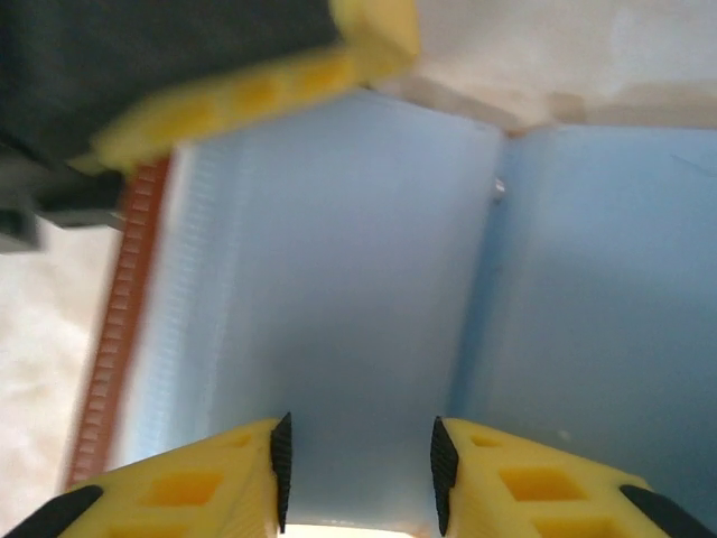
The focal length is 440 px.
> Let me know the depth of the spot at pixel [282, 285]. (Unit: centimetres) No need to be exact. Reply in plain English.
Looking through the camera, the spot at pixel [282, 285] is about 10 cm away.
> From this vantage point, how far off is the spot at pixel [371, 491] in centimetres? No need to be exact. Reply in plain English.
Looking through the camera, the spot at pixel [371, 491] is about 10 cm away.
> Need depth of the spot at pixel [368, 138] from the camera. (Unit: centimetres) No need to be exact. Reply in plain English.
The spot at pixel [368, 138] has a depth from the camera of 11 cm.
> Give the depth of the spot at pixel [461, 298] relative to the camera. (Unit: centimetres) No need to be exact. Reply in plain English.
The distance from the camera to the spot at pixel [461, 298] is 11 cm.
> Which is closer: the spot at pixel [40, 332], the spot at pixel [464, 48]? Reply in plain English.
Of the spot at pixel [40, 332] and the spot at pixel [464, 48], the lower depth value goes to the spot at pixel [464, 48].
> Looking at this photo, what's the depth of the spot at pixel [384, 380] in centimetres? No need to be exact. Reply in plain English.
From the lens, the spot at pixel [384, 380] is about 10 cm away.
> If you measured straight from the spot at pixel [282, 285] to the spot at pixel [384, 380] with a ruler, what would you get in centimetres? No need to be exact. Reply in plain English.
A string stretched from the spot at pixel [282, 285] to the spot at pixel [384, 380] would measure 3 cm.
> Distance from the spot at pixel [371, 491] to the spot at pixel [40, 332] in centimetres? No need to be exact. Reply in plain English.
The distance of the spot at pixel [40, 332] from the spot at pixel [371, 491] is about 12 cm.
